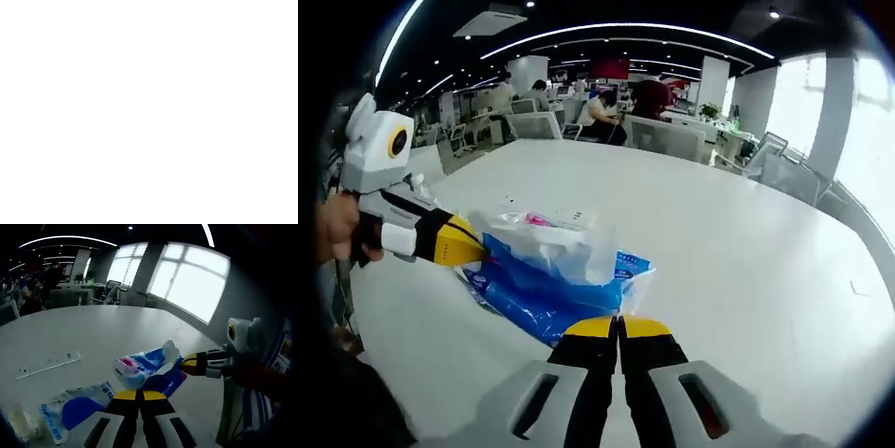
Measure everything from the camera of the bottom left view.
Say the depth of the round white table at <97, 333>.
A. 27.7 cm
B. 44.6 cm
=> B
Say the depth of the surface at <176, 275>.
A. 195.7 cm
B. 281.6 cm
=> A
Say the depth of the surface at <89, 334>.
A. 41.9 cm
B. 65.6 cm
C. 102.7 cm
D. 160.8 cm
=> A
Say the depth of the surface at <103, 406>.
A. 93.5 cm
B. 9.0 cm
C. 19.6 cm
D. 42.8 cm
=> C
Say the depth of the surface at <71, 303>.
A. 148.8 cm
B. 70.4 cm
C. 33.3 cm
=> B
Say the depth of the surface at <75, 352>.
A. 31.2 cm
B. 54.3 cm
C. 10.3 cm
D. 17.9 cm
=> A
